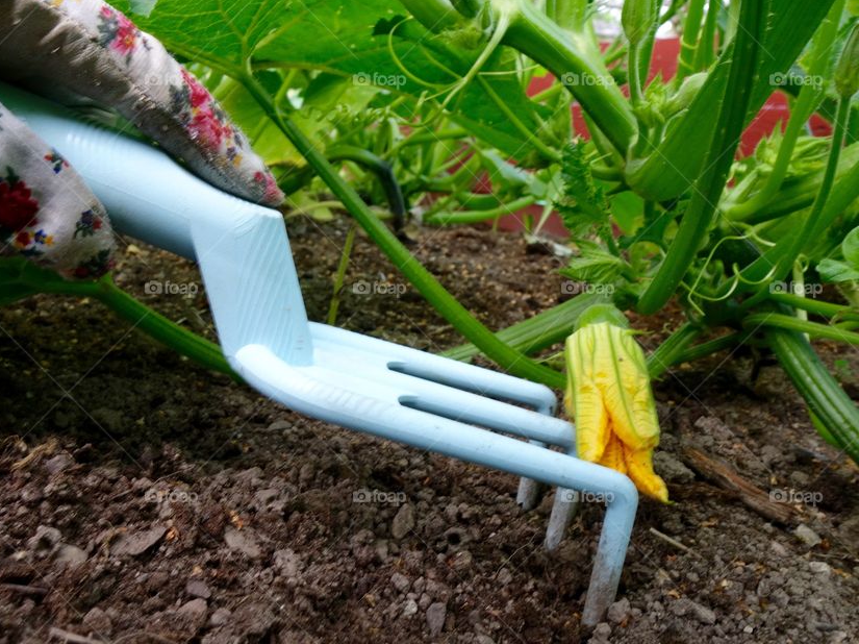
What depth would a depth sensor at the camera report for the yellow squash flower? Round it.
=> 44 cm
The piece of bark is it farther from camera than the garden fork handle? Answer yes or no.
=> yes
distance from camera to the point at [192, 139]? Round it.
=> 42 cm
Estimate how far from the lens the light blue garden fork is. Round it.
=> 45 cm
